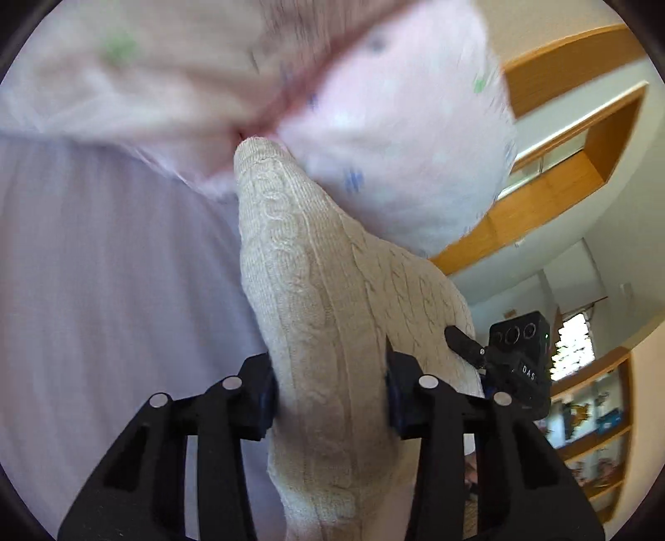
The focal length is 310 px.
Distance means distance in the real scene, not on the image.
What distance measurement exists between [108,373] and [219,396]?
7.1cm

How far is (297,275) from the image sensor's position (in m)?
0.101

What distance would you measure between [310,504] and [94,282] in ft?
0.441

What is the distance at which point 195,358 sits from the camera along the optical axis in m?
0.136

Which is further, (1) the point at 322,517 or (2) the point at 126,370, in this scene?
(2) the point at 126,370

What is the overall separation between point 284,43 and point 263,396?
0.828 ft

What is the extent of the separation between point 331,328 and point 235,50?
20.8 centimetres

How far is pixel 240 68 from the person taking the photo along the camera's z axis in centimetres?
16.7

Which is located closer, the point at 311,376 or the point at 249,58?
the point at 311,376

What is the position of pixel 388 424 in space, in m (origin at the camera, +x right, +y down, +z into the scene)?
(0.018, 0.046, 0.087)

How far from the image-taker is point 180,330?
0.136 meters

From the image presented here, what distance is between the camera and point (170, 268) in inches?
5.73

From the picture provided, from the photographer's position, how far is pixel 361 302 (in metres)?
0.105

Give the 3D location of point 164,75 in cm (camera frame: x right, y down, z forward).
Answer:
(-11.2, -14.0, 12.5)

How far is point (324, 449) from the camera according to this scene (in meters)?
0.081

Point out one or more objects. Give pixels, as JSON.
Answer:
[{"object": "blurred pale pink printed cloth", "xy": [374, 104]}, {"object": "cream cable-knit garment", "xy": [324, 300]}]

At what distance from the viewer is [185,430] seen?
66 mm

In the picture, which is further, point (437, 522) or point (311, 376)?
point (311, 376)
